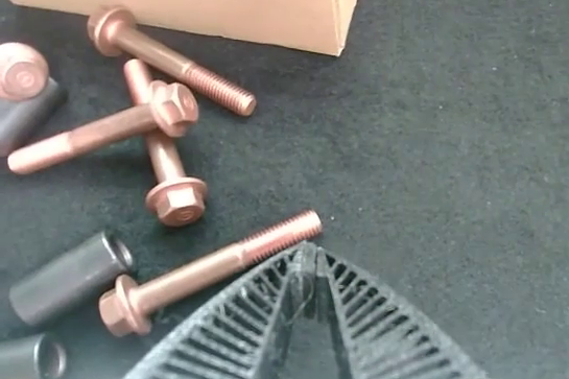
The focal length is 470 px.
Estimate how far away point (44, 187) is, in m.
0.187
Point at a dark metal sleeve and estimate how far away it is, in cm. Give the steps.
Location: (81, 273)
Opposite edges: (57, 257), (83, 301)
Size in pixels = sqrt((83 - 57)**2 + (301 - 257)**2) = 51 px
True size ~ 1.7 cm
Distance from the camera = focal length * true size / size in pixels = 470 * 1.7 / 51 = 15.7 cm
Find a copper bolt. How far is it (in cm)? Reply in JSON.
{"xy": [115, 33], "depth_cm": 19.2}
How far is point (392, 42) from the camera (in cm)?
20.1
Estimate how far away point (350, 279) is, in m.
0.118
